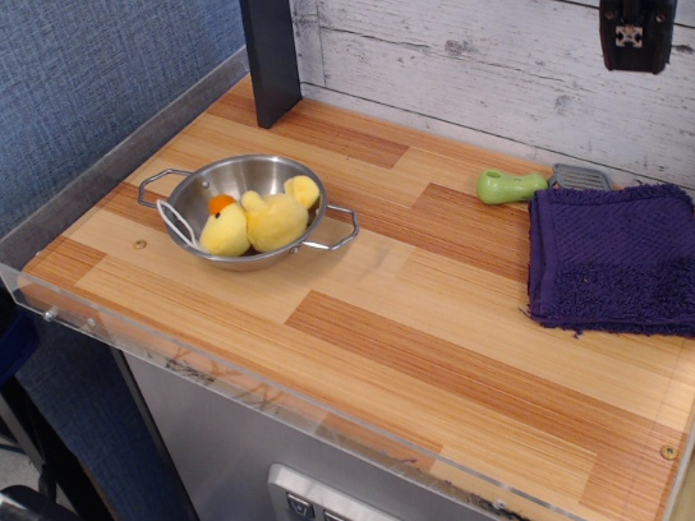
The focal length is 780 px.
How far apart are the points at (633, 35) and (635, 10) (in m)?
0.010
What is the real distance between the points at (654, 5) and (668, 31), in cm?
1.8
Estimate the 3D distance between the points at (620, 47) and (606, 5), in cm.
3.5
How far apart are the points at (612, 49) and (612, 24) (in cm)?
1.8
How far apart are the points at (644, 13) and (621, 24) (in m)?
0.011
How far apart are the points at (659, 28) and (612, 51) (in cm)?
2.8
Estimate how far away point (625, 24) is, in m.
0.318
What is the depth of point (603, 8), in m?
0.325
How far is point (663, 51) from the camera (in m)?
0.339
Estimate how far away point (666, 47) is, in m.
0.337
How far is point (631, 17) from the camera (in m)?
0.314
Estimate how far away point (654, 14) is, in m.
0.319
